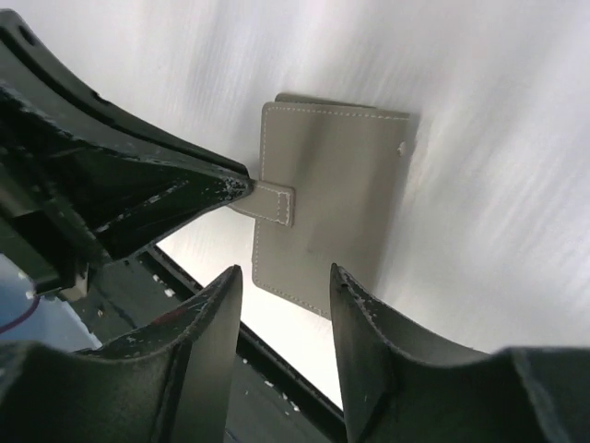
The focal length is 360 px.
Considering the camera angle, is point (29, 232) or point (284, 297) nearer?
point (29, 232)

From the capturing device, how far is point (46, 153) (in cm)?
13.3

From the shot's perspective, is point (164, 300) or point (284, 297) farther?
point (164, 300)

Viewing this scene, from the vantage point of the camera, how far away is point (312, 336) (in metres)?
0.215

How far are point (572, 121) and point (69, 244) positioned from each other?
0.684ft

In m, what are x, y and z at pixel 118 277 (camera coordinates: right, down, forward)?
(-0.158, 0.047, 0.322)

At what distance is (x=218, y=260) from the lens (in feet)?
0.822

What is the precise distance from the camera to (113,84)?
285 mm

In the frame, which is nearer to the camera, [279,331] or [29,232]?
[29,232]

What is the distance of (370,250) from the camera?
0.598 ft

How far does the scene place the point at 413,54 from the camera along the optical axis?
0.520 ft

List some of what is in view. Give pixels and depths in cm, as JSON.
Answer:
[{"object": "card holder", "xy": [332, 204], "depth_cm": 18.8}, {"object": "short strap", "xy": [275, 204], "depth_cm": 20.6}]

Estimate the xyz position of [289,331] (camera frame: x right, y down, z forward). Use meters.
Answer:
(-0.003, 0.066, 0.224)

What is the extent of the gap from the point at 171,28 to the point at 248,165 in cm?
11.1

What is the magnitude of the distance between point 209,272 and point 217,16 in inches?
6.52

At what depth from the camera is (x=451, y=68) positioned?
0.151 metres

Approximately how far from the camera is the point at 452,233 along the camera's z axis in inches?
6.35

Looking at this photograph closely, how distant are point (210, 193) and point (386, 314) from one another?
0.120m
